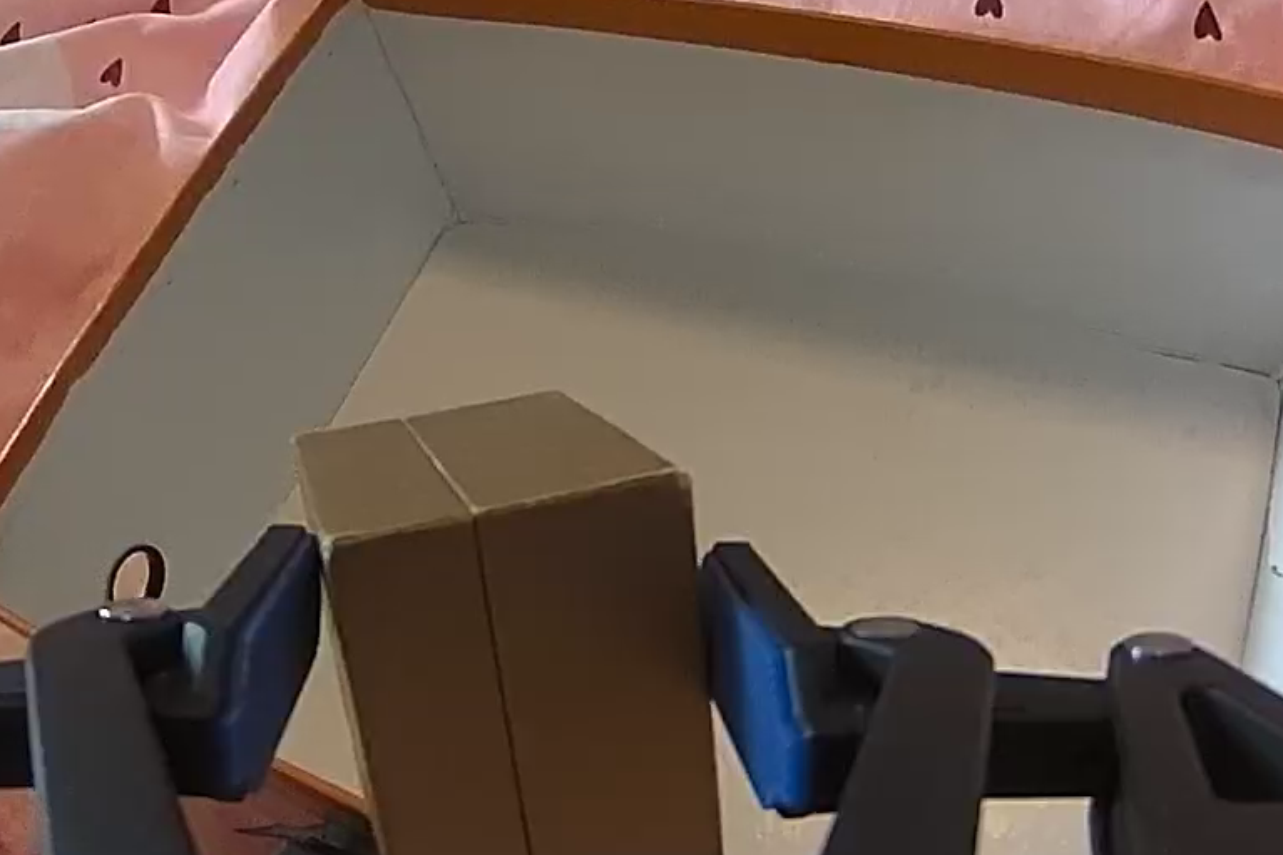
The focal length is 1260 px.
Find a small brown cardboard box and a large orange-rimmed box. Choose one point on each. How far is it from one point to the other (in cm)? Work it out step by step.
Small brown cardboard box: at (512, 546), depth ≈ 13.1 cm
Large orange-rimmed box: at (1022, 342), depth ≈ 36.0 cm
Difference in the image plane ≈ 15.6 cm
Depth difference = 36.0 - 13.1 = 22.9 cm
Total distance = sqrt(difference in the image plane^2 + depth difference^2) = sqrt(15.6^2 + 22.9^2) = 27.7 cm
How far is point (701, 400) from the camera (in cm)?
38.7
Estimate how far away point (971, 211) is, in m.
0.333
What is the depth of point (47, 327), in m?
0.453
